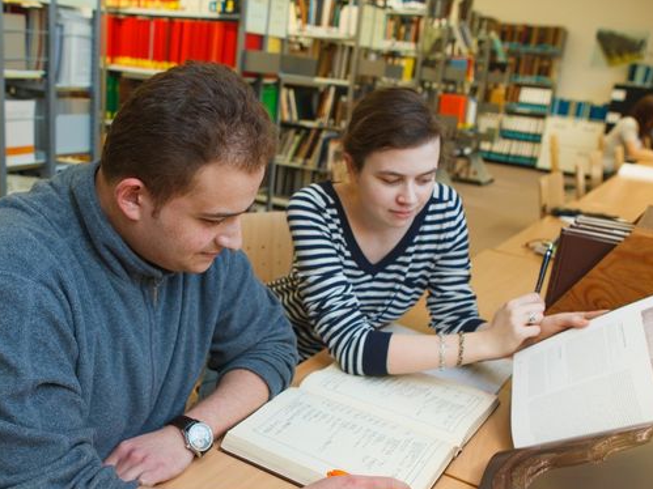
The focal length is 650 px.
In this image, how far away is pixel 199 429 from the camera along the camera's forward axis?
38.2 inches

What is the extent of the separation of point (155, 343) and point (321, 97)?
4307mm

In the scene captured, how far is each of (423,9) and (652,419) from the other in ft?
18.2

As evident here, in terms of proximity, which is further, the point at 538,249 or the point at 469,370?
the point at 538,249

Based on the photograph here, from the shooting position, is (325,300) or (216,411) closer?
(216,411)

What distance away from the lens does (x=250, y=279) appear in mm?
1216

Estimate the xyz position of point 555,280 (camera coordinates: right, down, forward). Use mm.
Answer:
(484, 77, 1429)

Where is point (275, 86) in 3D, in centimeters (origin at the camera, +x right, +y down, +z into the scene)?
(-35, -107, 447)

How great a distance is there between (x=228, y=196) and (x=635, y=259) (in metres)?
0.88

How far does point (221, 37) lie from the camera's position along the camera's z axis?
377cm

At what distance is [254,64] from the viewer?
373 centimetres

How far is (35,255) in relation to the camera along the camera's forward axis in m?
0.78

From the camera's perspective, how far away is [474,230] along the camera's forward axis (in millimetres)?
5589

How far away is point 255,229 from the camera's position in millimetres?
1802

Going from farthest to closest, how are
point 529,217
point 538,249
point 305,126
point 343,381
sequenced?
point 529,217, point 305,126, point 538,249, point 343,381

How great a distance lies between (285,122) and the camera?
5087mm

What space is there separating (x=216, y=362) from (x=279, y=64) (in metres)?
2.99

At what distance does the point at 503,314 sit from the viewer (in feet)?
4.19

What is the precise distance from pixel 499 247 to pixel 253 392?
1734mm

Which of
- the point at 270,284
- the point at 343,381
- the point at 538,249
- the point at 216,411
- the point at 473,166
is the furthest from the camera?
the point at 473,166

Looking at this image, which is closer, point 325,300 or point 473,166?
point 325,300

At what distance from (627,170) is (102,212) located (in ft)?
15.8

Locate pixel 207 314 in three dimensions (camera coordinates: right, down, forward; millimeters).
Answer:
(-207, 122, 1121)
